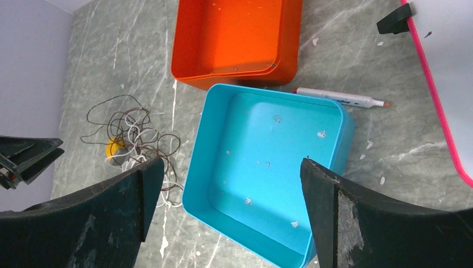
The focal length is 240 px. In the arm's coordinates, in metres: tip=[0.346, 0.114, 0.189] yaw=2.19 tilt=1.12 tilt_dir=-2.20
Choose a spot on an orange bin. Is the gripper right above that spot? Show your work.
Orange bin: pixel (235, 48)
Where the gripper would land: (315, 166)
Offset right in the image ≈ -0.116 m
Offset up in the image ≈ 0.184 m
Image right, in the arm's axes = (cos(yaw), sin(yaw)) = (cos(2.19), sin(2.19)) = (-0.580, 0.814)
Image up, in the arm's axes = (-sin(yaw), cos(yaw)) = (-0.814, -0.580)
Move = offset right · image right + offset up · image up = -0.116 · (-0.580, 0.814) + 0.184 · (-0.814, -0.580) = (-0.082, -0.201) m
Goal = tip + move = (0.346, 0.114) + (-0.082, -0.201) = (0.264, -0.087) m
Distance to move = √((-0.082)² + (-0.201)²) = 0.217 m
Lined up (within 0.02 m)? 0.217 ≥ 0.02, so no
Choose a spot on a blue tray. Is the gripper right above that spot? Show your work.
Blue tray: pixel (265, 128)
Where the gripper would land: (315, 166)
Offset right in the image ≈ -0.069 m
Offset up in the image ≈ 0.054 m
Image right, in the arm's axes = (cos(yaw), sin(yaw)) = (cos(2.19), sin(2.19)) = (-0.580, 0.814)
Image up, in the arm's axes = (-sin(yaw), cos(yaw)) = (-0.814, -0.580)
Move = offset right · image right + offset up · image up = -0.069 · (-0.580, 0.814) + 0.054 · (-0.814, -0.580) = (-0.004, -0.087) m
Goal = tip + move = (0.346, 0.114) + (-0.004, -0.087) = (0.342, 0.027) m
Distance to move = √((-0.004)² + (-0.087)²) = 0.087 m
Lined up (within 0.02 m)? 0.087 ≥ 0.02, so no
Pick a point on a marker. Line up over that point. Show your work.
Marker: pixel (358, 100)
Where the gripper would land: (315, 166)
Offset right in the image ≈ 0.055 m
Offset up in the image ≈ 0.072 m
Image right, in the arm's axes = (cos(yaw), sin(yaw)) = (cos(2.19), sin(2.19)) = (-0.580, 0.814)
Image up, in the arm's axes = (-sin(yaw), cos(yaw)) = (-0.814, -0.580)
Move = offset right · image right + offset up · image up = 0.055 · (-0.580, 0.814) + 0.072 · (-0.814, -0.580) = (-0.091, 0.003) m
Goal = tip + move = (0.346, 0.114) + (-0.091, 0.003) = (0.255, 0.117) m
Distance to move = √((-0.091)² + 0.003²) = 0.091 m
Lined up already (within 0.02 m)? 0.091 ≥ 0.02, so no
